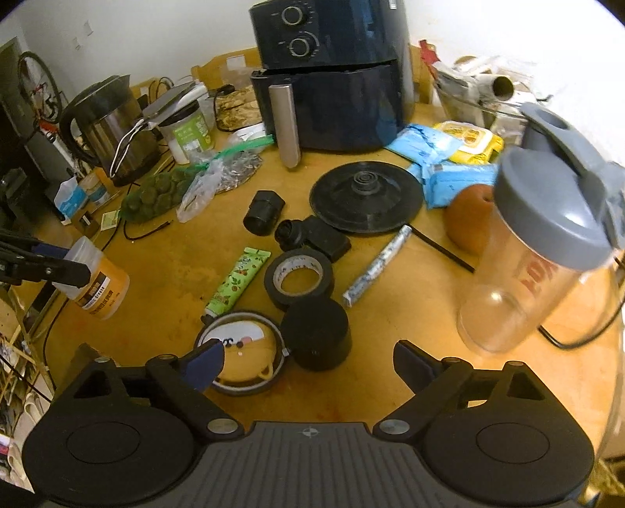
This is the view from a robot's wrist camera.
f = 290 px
Q: How far off is pixel (309, 49) from whoever took this picture?
1. 335 mm
2. 227 mm
A: 1.
Q: How far off is pixel (443, 284) from whoever took this picture?
1. 159 mm
2. 287 mm
A: 2.
Q: How far off is pixel (251, 185) from whoever took this picture?
1. 269 mm
2. 780 mm
3. 458 mm
4. 1327 mm
A: 3.
Q: How far off is pixel (290, 383) from whoever took this picture?
1. 148 mm
2. 756 mm
3. 255 mm
4. 439 mm
A: 3.
Q: How far off is pixel (415, 181) from whoever took this picture?
1. 367 mm
2. 771 mm
A: 1.
